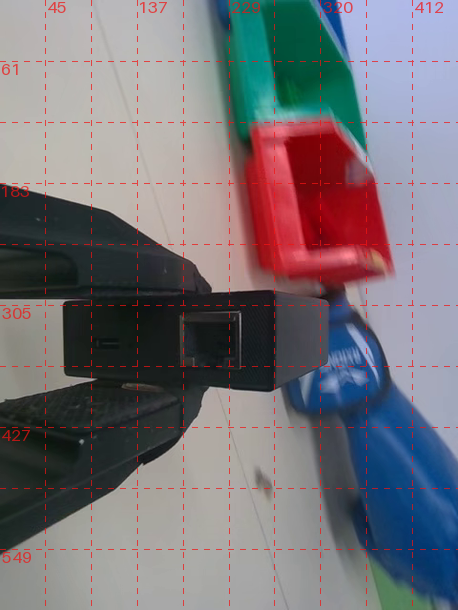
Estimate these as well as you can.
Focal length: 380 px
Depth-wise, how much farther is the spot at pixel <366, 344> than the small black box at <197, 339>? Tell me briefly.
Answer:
Looks like 23.8 centimetres.
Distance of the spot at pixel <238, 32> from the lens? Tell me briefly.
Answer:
Close to 32.5 centimetres.
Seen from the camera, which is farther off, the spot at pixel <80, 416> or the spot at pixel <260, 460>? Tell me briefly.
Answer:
The spot at pixel <260, 460> is deeper.
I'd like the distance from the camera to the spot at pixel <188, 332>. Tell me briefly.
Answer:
7.8 centimetres from the camera.
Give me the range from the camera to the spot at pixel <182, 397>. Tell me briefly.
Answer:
7.6 centimetres from the camera.
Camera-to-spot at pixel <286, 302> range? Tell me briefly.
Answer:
Maybe 7.6 centimetres.
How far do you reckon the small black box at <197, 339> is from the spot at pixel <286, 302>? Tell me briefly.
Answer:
Somewhere around 2.0 centimetres.
